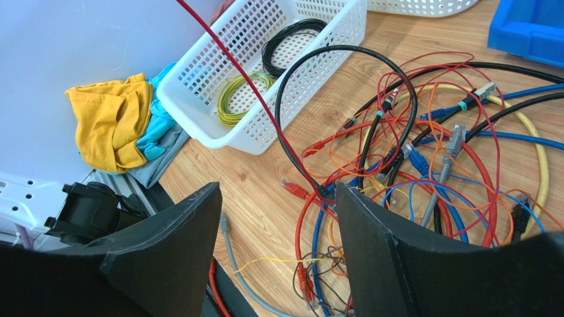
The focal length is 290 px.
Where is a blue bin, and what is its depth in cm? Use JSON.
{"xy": [512, 38], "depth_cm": 30.9}
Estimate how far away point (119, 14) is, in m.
0.602
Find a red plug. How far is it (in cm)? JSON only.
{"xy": [291, 186], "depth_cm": 39.4}
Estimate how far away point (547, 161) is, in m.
0.279
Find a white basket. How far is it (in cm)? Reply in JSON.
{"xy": [253, 20], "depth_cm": 56.3}
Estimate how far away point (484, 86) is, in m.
0.320
